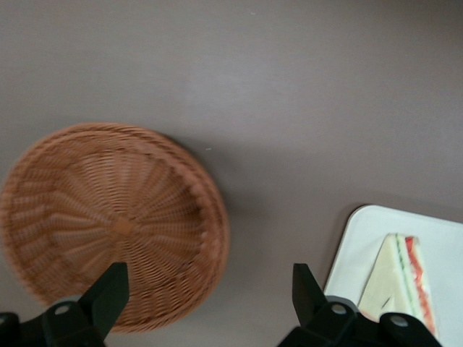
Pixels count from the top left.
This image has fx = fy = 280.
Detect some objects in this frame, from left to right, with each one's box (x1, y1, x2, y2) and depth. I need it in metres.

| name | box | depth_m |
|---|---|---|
| brown wicker basket | [0, 123, 229, 332] | 0.390 |
| white tray | [325, 205, 463, 347] | 0.441 |

